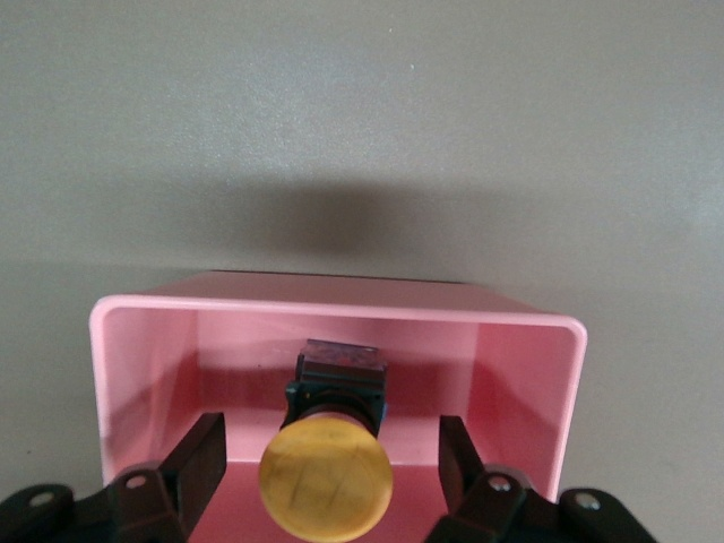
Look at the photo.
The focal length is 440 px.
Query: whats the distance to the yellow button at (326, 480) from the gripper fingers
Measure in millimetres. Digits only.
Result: 44
